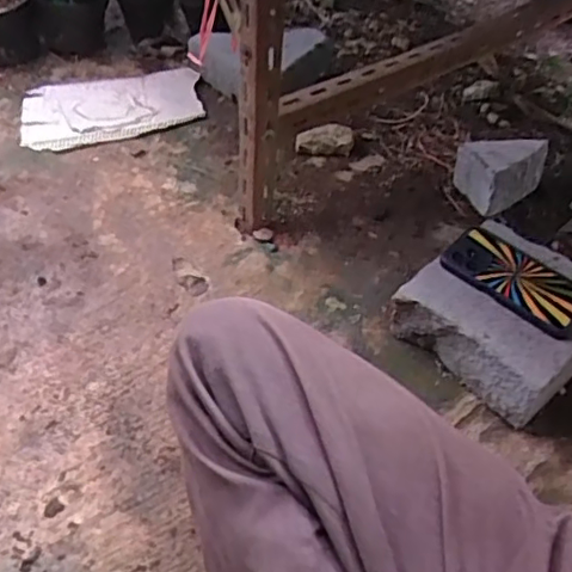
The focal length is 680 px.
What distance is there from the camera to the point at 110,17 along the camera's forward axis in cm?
138.4

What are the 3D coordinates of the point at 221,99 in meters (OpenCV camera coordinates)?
(-0.121, -0.350, 1.271)

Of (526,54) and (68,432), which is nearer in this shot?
(68,432)

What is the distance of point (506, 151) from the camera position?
1063 mm

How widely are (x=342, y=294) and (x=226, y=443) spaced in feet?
1.461

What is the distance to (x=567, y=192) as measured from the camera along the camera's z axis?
1.154 metres

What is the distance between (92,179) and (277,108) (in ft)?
1.146

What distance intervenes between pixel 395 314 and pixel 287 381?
361mm

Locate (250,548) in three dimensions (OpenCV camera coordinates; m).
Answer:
(-0.026, 0.191, 0.499)

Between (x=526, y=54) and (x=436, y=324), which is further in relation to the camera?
(x=526, y=54)

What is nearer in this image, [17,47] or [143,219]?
[143,219]

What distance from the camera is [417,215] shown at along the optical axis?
1051mm

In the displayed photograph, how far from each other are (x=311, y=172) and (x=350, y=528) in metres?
0.724

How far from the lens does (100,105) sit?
1.213 meters

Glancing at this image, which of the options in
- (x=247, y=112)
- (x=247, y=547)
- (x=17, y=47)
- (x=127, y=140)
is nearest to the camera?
(x=247, y=547)

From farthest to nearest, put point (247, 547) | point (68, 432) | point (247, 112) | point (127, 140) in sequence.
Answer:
point (127, 140), point (247, 112), point (68, 432), point (247, 547)

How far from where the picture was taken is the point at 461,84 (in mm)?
1378

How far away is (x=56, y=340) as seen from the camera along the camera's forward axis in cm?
87.7

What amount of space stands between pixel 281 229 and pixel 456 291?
12.61 inches

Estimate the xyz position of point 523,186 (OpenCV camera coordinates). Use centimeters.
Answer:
(38.8, -16.2, 109.3)

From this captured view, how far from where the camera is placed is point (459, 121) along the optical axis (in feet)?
4.272

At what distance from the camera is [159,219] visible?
1039 mm

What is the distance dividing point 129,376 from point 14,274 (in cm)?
25.1
